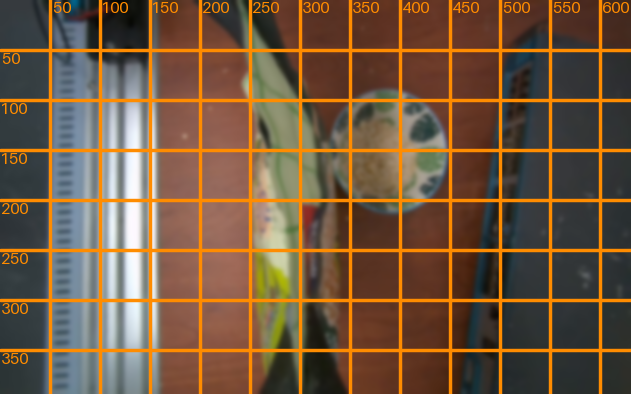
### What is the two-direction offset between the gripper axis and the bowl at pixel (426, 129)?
13.5 centimeters right and 3.7 centimeters up in the gripper's frame.

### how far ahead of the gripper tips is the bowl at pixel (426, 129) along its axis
Roughly 19.0 centimeters ahead of the tips.

